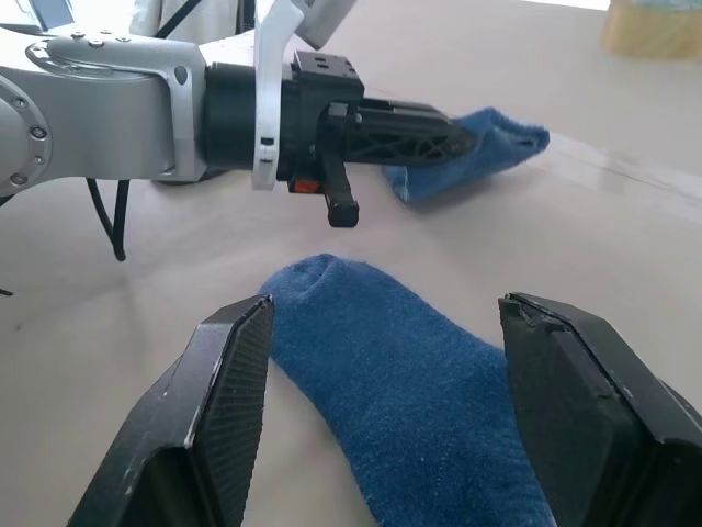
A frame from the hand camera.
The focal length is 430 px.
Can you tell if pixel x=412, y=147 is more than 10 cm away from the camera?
Yes.
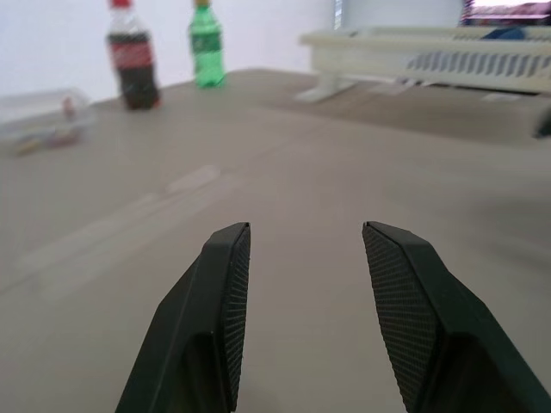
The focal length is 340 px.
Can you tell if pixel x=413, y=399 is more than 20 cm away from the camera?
No.
